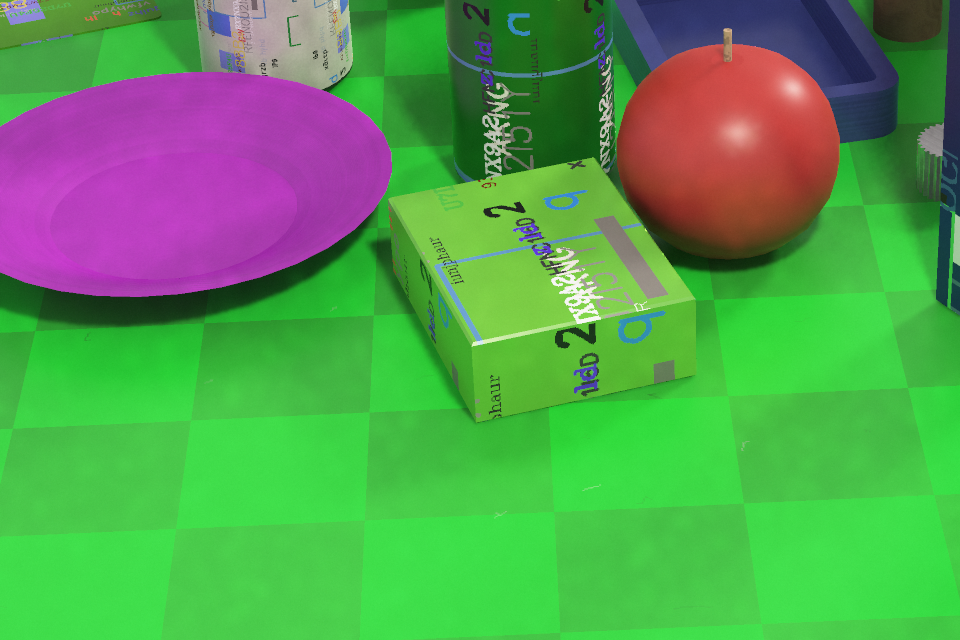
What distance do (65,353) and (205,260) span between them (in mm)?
59

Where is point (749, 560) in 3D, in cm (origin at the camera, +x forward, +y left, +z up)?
(73.9, -7.1, -6.4)

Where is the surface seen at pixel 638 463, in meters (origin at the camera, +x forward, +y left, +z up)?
(0.778, -0.044, -0.040)

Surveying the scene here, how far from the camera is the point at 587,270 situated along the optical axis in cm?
81.2

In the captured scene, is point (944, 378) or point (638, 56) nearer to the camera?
point (944, 378)

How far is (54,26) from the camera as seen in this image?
3.357 ft

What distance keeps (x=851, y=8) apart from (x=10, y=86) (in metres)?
0.297

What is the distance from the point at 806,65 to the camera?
3.163 feet

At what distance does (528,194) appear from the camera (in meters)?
0.850

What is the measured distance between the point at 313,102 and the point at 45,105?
0.297 ft

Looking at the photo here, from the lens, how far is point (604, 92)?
88.7 cm

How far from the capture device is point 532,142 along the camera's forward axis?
0.882 meters

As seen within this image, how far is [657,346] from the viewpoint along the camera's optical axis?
0.802 m

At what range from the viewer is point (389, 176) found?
884mm

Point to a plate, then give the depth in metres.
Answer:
(183, 183), 0.914 metres

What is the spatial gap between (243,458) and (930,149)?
0.248 meters

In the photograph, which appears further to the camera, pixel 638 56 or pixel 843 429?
pixel 638 56

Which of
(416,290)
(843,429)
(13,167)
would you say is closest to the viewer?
(843,429)
